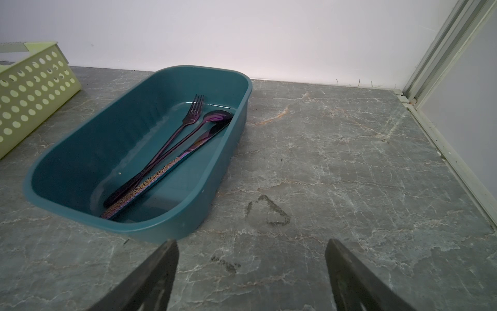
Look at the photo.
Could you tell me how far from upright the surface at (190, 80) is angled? roughly 13 degrees
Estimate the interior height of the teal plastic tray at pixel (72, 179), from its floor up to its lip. roughly 6.2 cm
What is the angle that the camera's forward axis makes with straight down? roughly 42 degrees
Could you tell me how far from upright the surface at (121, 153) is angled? roughly 7 degrees
